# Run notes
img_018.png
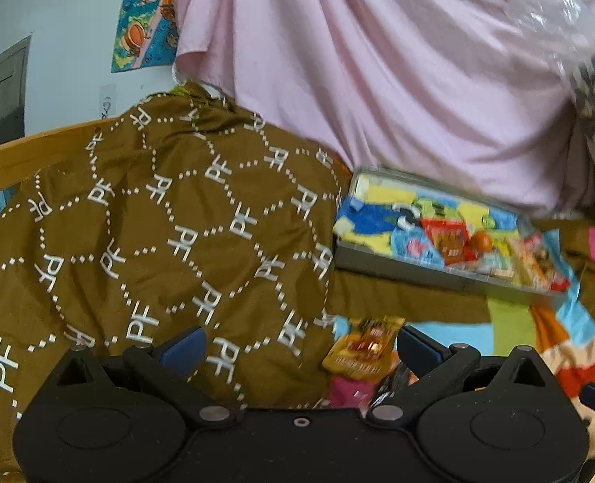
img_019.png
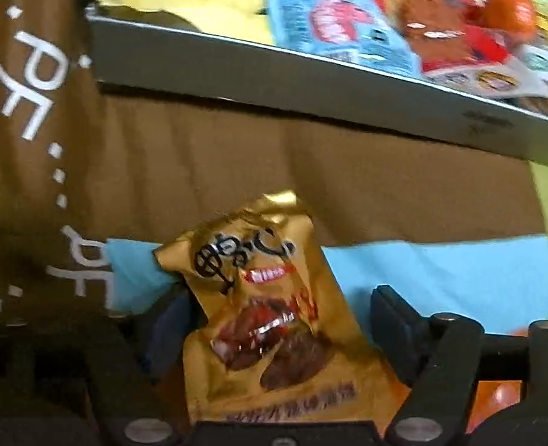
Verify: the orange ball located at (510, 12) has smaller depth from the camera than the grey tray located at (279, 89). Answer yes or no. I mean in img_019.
no
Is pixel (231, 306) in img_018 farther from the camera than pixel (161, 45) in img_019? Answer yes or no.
yes
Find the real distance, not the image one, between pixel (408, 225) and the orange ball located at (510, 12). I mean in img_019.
about 13.4 centimetres
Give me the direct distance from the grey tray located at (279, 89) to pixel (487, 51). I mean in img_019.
about 11.0 centimetres
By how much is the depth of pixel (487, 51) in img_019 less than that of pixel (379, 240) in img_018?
20.1 centimetres
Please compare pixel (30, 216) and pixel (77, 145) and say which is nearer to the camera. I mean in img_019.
pixel (30, 216)
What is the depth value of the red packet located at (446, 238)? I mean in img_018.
about 39.8 centimetres
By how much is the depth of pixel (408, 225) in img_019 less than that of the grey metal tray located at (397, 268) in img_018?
14.7 centimetres
